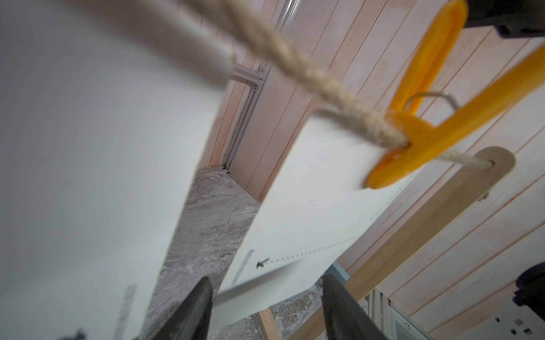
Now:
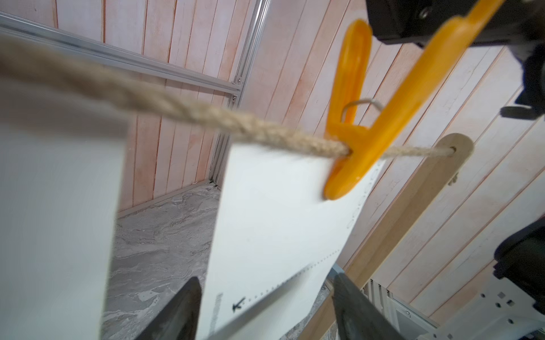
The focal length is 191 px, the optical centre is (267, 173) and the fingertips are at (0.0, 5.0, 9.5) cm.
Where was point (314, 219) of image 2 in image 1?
[347, 204]
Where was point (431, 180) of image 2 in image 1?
[461, 192]
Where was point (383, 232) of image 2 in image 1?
[401, 239]
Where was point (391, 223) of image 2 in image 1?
[411, 231]
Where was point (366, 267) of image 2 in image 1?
[378, 271]
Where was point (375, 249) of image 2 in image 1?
[390, 255]
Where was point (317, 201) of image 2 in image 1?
[357, 188]
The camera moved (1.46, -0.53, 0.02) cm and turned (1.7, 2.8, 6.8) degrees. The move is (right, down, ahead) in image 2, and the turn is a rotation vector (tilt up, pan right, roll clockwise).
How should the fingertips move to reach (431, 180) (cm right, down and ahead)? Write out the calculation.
Same point in image 1: (461, 192)
Lens distortion: small, but non-square pixels can throw off triangulation
Depth ≈ 19.4 cm
Right of the camera = (x - centre x) * depth / focal length = (431 - 267) * 19.4 / 191 = 16.7 cm
Down from the camera = (y - centre y) * depth / focal length = (180 - 173) * 19.4 / 191 = 0.7 cm
From the fingertips = (right, down, depth) - fingertips = (16.7, 0.7, 19.4) - (0.0, 5.0, 9.5) = (16.7, -4.3, 9.9) cm
Between the fingers? no
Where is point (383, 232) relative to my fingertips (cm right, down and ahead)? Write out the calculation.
Same point in image 1: (401, 239)
Lens distortion: small, but non-square pixels can throw off triangulation
Depth ≈ 23.1 cm
Right of the camera ≈ 14.1 cm
Down from the camera ≈ 6.6 cm
From the fingertips = (right, down, depth) - fingertips = (14.1, 6.6, 23.1) - (0.0, 5.0, 9.5) = (14.1, 1.6, 13.6) cm
Between the fingers? no
